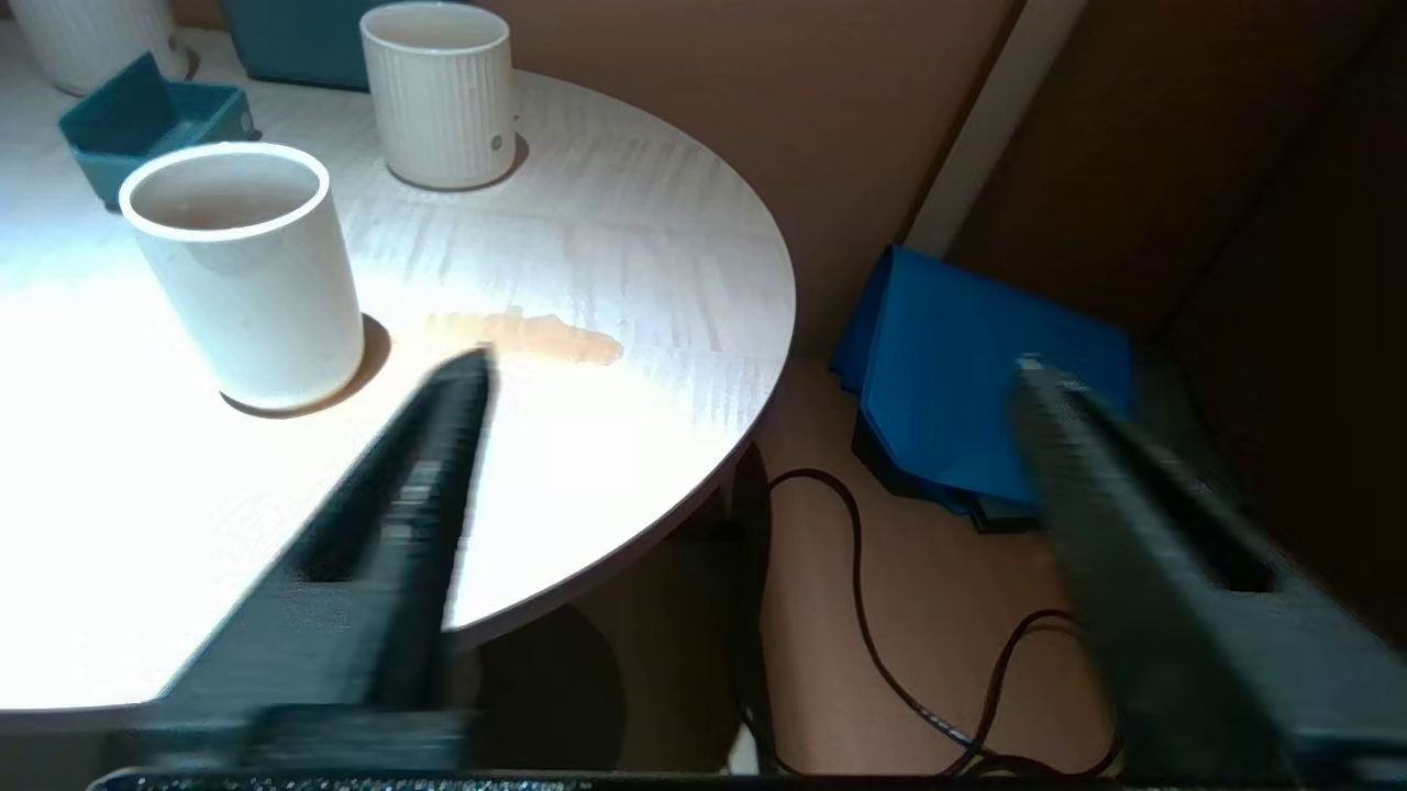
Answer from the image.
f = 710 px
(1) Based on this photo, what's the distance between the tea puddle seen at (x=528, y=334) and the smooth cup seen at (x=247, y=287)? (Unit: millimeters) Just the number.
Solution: 140
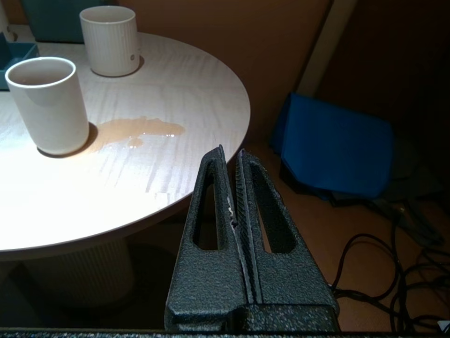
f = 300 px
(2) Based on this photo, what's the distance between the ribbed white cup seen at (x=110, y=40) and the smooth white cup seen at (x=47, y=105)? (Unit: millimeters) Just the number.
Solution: 226
